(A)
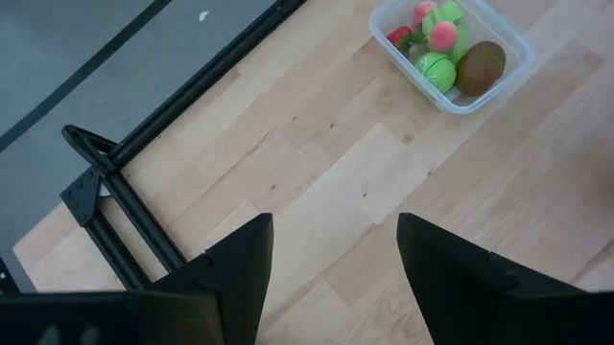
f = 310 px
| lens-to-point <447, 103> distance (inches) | 13.7 |
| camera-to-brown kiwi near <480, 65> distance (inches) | 13.9 |
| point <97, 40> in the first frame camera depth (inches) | 60.6 |
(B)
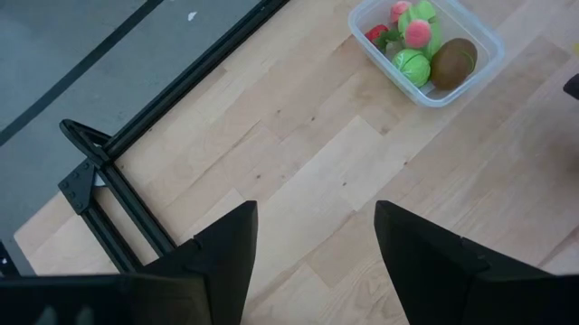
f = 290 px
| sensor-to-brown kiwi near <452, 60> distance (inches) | 13.9 |
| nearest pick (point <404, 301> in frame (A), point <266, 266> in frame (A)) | point <266, 266> in frame (A) |
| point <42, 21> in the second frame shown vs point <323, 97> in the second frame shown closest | point <323, 97> in the second frame shown |
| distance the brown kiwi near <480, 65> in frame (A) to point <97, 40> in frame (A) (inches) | 71.5 |
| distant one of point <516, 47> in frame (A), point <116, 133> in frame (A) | point <116, 133> in frame (A) |
